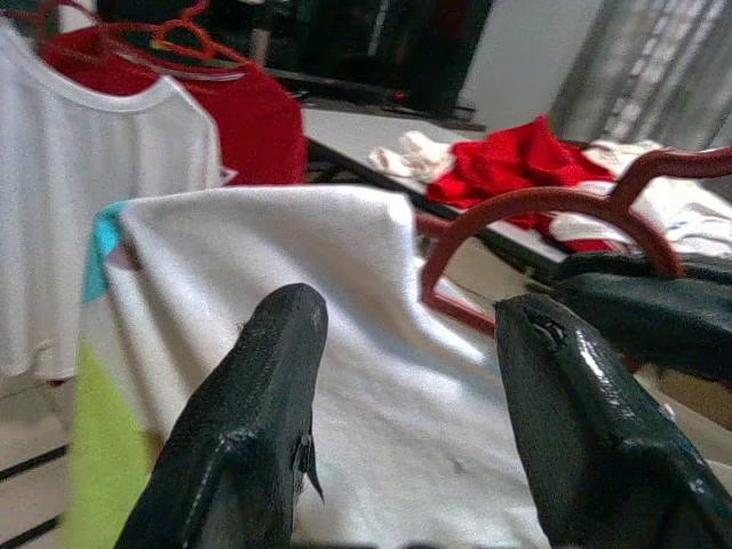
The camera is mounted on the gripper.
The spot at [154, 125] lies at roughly 57 centimetres from the camera.
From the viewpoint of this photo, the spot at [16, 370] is 68 centimetres away.
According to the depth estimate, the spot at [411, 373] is 16 centimetres from the camera.
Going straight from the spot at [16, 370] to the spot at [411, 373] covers 76 centimetres.
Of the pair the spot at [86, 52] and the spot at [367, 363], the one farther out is the spot at [86, 52].
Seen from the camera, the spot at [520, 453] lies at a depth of 9 centimetres.
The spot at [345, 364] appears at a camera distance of 16 centimetres.
